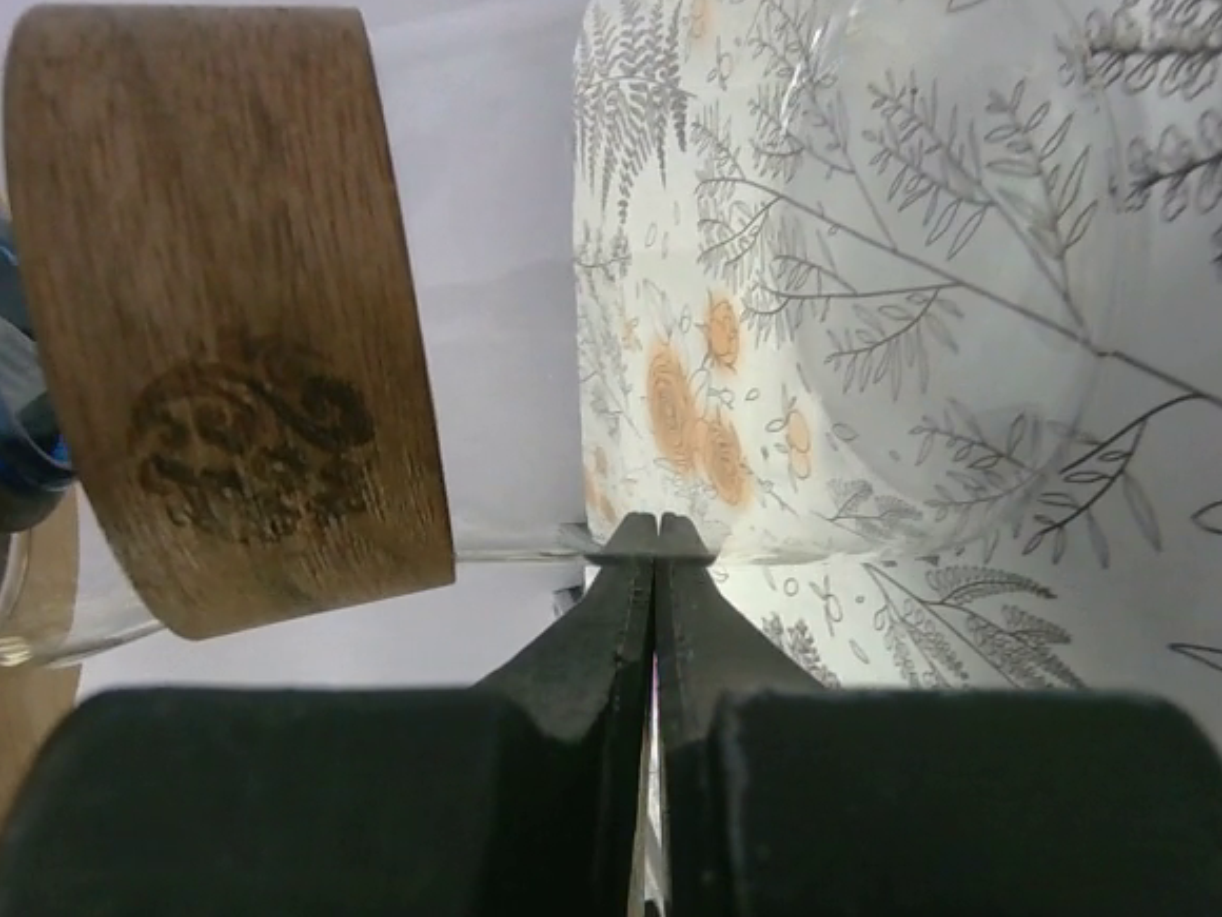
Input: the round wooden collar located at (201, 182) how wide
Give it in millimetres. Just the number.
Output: 33
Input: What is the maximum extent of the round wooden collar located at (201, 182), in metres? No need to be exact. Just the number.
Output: 0.06
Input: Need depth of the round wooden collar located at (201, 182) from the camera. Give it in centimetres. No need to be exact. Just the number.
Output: 7
